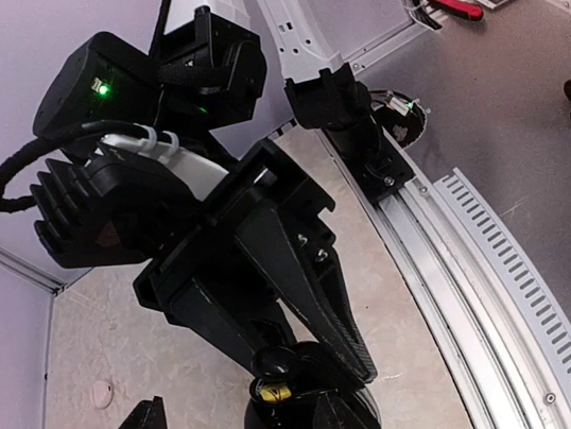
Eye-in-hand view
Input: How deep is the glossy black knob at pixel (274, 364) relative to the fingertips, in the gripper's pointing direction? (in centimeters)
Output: about 3 centimeters
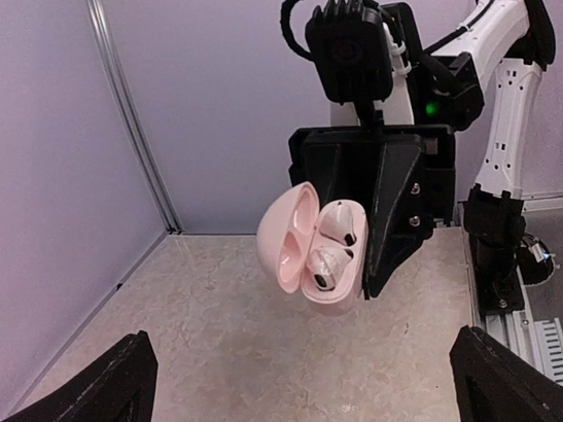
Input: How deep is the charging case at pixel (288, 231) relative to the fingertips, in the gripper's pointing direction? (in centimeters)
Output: about 5 centimeters
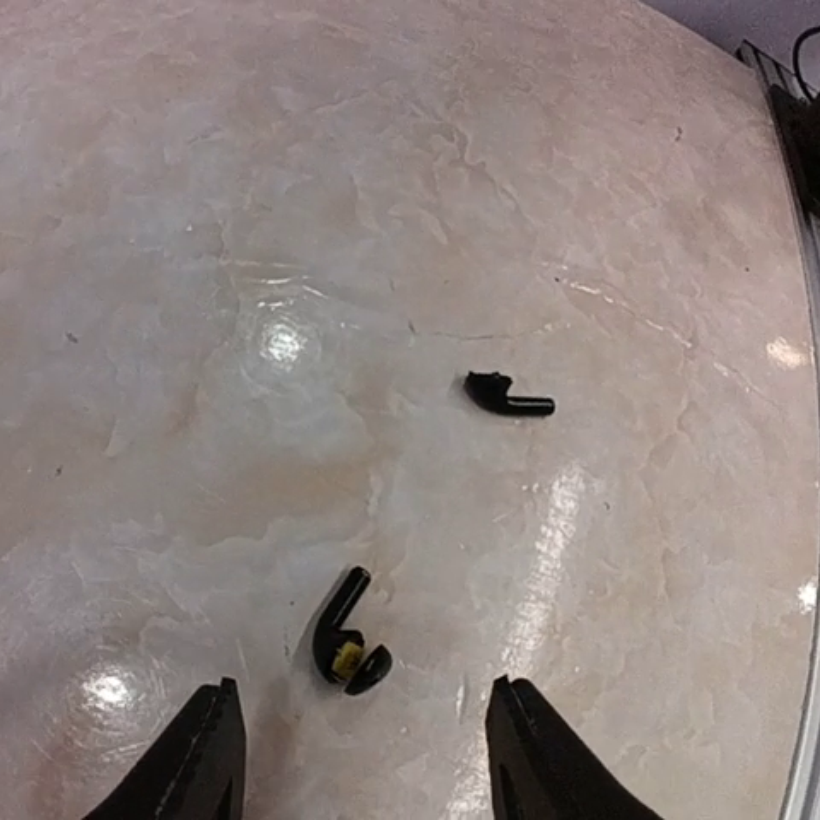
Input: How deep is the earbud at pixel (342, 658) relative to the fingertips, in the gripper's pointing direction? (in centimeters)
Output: about 4 centimeters
